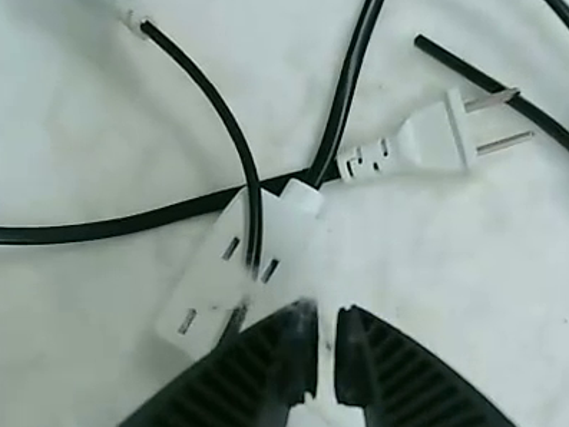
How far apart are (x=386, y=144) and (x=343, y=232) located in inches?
1.08

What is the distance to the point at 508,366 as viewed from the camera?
0.536ft

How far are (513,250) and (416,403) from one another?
81 millimetres

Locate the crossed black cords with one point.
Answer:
[363, 43]

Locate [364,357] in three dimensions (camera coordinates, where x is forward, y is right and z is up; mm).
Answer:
(118, 15, -27)

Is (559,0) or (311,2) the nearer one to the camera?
(559,0)

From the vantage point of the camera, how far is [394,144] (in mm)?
173

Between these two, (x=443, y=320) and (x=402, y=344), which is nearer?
(x=402, y=344)

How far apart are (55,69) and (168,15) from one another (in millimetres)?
39

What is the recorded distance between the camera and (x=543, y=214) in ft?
0.55

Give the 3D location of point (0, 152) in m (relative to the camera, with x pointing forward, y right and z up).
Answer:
(0.213, -0.086, 0.018)

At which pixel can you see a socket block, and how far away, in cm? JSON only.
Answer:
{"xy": [222, 278], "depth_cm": 16.6}

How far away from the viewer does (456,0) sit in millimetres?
188

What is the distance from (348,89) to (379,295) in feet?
0.20

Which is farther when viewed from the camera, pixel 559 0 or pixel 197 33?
pixel 197 33

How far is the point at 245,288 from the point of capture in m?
0.16

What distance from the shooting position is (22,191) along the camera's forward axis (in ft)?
0.68

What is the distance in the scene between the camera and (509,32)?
182 mm

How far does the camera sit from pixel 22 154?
21.1cm
